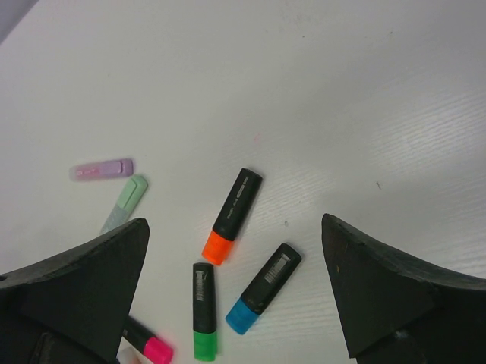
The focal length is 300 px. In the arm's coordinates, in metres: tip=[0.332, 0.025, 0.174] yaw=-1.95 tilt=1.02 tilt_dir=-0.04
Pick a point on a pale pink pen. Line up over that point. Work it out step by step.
Pale pink pen: at (115, 168)
Going straight down, the gripper lands at: (314, 212)
Gap right in the image ≈ -0.245 m
Gap up in the image ≈ 0.053 m
Image right, in the arm's axes = (cos(yaw), sin(yaw)) = (cos(-1.95), sin(-1.95)) = (-0.370, -0.929)
Image up, in the arm's axes = (-sin(yaw), cos(yaw)) = (0.929, -0.370)
Move = gap right × image right + gap up × image up = -0.245 × (-0.370, -0.929) + 0.053 × (0.929, -0.370) = (0.140, 0.208) m
Goal = tip + move = (0.332, 0.025) + (0.140, 0.208) = (0.472, 0.233) m
Length of the move = √(0.140² + 0.208²) = 0.251 m
Lined up before moving (within 0.02 m)? 0.251 ≥ 0.02, so no
